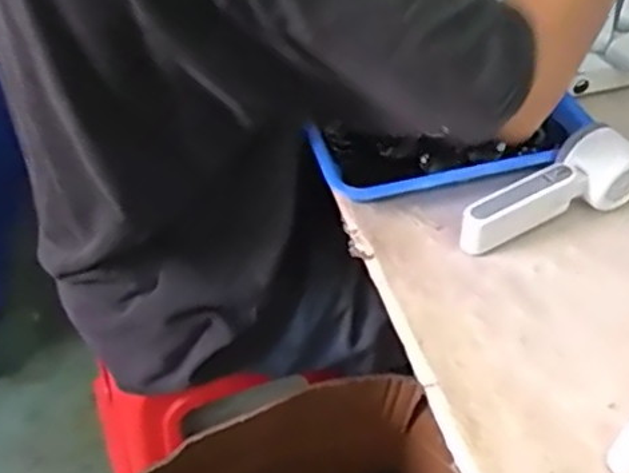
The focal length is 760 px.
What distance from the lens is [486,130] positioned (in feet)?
1.732

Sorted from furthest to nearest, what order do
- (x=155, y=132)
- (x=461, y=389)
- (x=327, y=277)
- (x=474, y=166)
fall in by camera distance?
1. (x=327, y=277)
2. (x=474, y=166)
3. (x=155, y=132)
4. (x=461, y=389)

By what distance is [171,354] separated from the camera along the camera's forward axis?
2.565 ft

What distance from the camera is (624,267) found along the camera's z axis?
2.005ft

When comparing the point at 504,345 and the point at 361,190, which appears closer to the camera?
the point at 504,345

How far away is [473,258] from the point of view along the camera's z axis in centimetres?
61.9

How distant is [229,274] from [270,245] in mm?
50

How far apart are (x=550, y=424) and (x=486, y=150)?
260 mm

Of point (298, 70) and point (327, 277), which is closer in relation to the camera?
point (298, 70)

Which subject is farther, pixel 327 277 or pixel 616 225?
pixel 327 277

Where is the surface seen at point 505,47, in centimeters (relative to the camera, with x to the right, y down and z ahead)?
(12.4, -12.3, 49.9)

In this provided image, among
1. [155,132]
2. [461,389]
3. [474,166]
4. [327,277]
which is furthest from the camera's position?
[327,277]

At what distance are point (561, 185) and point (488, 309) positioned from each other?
123 mm

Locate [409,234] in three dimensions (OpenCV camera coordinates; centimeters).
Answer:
(7.9, -0.2, 63.9)

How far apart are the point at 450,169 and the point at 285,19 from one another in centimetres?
24.1

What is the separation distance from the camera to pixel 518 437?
1.672 ft

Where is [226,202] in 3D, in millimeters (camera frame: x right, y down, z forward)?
(-81, -31, 693)

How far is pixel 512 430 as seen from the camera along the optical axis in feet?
1.685

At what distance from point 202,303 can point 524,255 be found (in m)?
0.306

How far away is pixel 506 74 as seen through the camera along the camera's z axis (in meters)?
0.508

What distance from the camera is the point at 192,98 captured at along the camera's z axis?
1.860ft

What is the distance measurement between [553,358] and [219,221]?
1.039ft

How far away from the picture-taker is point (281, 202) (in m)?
0.705
